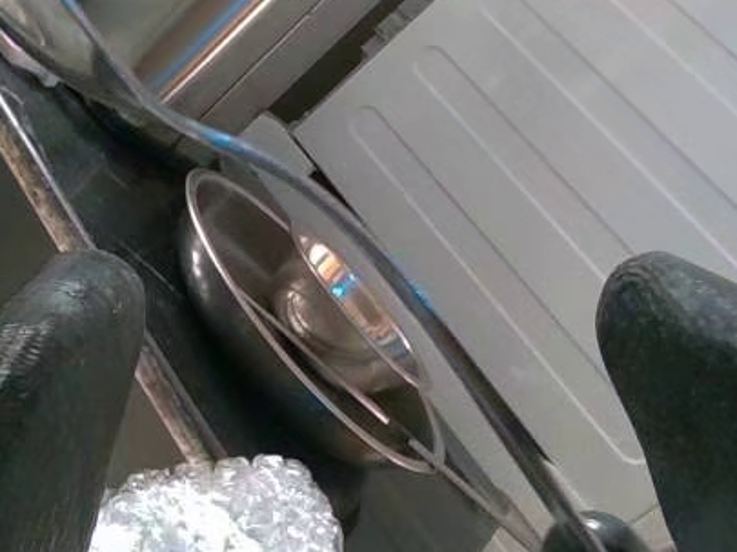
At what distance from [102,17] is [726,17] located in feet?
1.598

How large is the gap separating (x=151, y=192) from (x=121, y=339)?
29.6 centimetres

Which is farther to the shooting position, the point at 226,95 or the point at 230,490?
the point at 226,95

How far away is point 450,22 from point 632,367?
23.93 inches

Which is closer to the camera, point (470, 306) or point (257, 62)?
point (257, 62)

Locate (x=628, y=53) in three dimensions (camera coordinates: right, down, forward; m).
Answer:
(0.217, -0.186, 0.611)

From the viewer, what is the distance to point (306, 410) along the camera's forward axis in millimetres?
298

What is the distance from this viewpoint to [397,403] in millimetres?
389

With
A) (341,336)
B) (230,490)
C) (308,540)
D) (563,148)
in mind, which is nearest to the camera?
(230,490)

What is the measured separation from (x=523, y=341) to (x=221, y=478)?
0.452m

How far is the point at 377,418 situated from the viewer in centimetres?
34.8

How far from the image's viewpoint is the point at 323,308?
368mm

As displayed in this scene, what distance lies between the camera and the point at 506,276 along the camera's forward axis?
0.618 m

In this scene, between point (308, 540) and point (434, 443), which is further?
point (434, 443)

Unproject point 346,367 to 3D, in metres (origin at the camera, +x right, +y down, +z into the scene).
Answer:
(-0.011, 0.046, 0.365)

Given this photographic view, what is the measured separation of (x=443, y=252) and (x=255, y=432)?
37.1 cm

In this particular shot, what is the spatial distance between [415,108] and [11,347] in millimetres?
606

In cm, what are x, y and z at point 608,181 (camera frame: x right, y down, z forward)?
(19.8, -7.8, 60.8)

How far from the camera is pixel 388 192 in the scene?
645 mm

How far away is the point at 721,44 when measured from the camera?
23.32 inches

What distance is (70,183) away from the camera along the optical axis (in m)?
0.302

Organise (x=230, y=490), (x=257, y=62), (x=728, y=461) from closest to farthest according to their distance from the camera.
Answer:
(x=728, y=461) < (x=230, y=490) < (x=257, y=62)

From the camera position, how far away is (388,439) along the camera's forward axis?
338 mm
